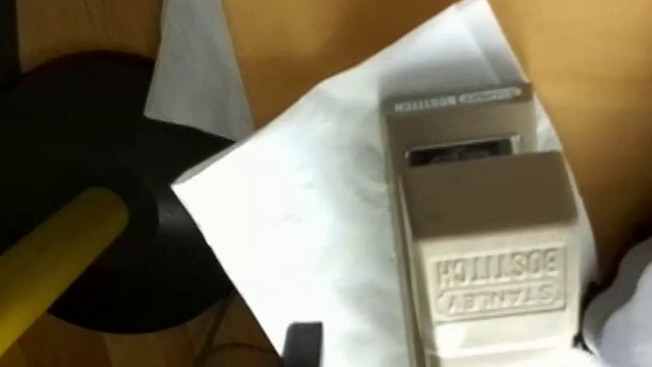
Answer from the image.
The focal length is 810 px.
Seen from the camera, point [98, 52] lies further off than the stapler at [493, 268] by about 80.4 centimetres.
Point [348, 292] has a depth from the camera of 21.1 centimetres.
Of point [487, 121] and point [90, 47], the more distant from the viewpoint is point [90, 47].
